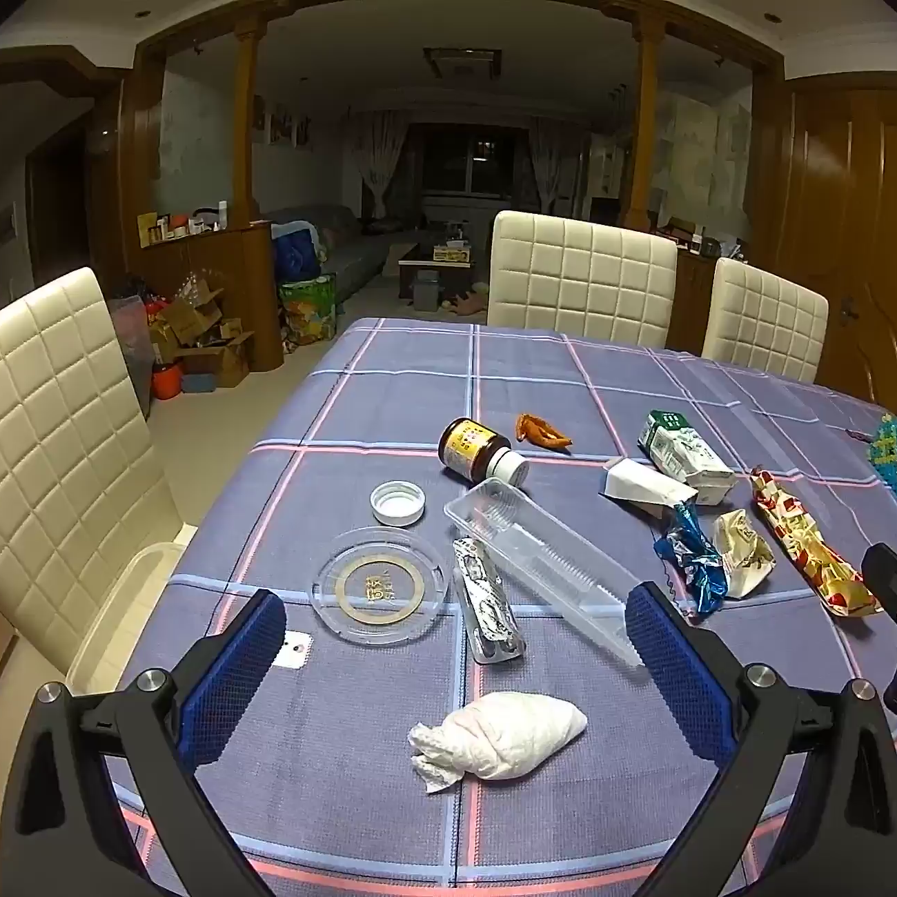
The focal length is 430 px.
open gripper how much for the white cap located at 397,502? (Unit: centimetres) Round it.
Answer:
4
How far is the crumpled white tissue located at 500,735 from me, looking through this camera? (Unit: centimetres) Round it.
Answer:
17
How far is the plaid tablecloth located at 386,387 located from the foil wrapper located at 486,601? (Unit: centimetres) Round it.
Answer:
33
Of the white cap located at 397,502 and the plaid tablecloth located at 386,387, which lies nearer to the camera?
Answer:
white cap
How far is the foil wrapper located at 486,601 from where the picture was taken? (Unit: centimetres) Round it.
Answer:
23
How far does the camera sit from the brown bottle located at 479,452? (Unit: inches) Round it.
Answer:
13
